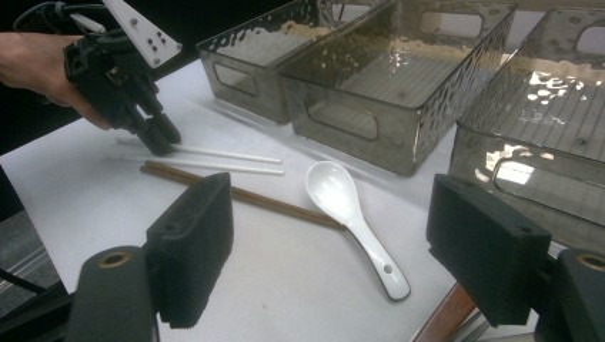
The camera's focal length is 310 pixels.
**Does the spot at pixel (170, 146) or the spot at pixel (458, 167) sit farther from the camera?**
The spot at pixel (170, 146)

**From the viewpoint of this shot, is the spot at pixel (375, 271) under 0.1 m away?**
Nope

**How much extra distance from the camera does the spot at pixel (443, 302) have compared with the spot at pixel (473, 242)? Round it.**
Approx. 0.10 m

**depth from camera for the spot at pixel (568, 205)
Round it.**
Approx. 0.24 m

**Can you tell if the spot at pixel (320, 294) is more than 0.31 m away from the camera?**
Nope

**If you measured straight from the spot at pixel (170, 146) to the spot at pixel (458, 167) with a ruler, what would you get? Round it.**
Approx. 0.32 m

